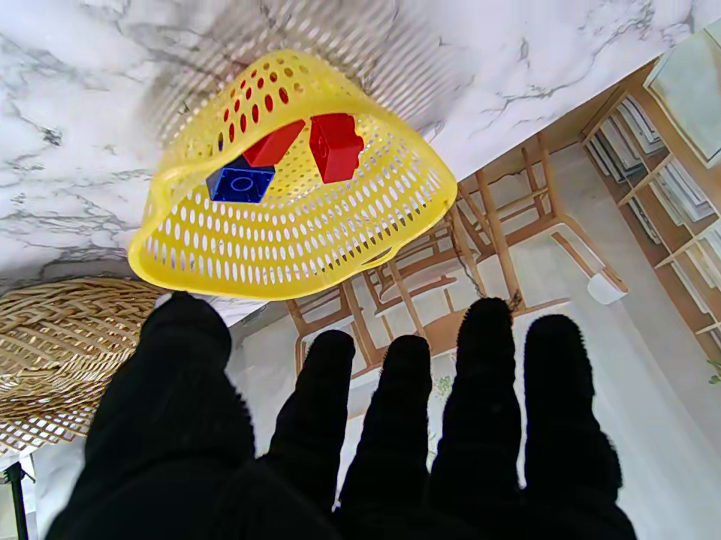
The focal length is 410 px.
Input: If I'm looking through this camera, how far away is the spot at 206,205?
Output: ~27.2 centimetres.
Input: Which is farther from the spot the photo was taken from, the spot at 292,196 or the spot at 146,97?
Output: The spot at 292,196.
Input: The spot at 122,97 and the spot at 516,49: how much farther off is the second one?
Output: ~5.7 centimetres.
Input: Under 100 centimetres from the camera, the spot at 494,238?
Output: Yes.
Input: How far off is the spot at 292,196 from the spot at 516,49?
Output: ~18.0 centimetres.
Input: Give the depth of the spot at 714,414 relative to the camera.
Output: ~52.7 centimetres.
